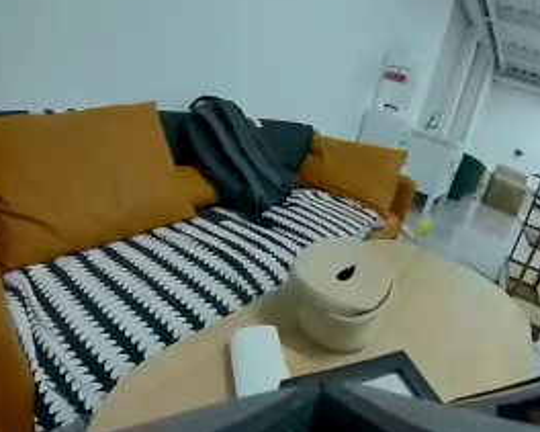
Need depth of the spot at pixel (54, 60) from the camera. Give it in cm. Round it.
I'd say 74 cm.

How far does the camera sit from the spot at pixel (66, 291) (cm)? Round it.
54 cm or so.

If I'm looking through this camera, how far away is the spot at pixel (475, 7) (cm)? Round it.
It's roughly 299 cm from the lens.

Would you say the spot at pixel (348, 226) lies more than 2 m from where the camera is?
no

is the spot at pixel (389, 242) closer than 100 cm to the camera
yes

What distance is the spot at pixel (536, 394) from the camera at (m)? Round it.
Approximately 0.11 m.

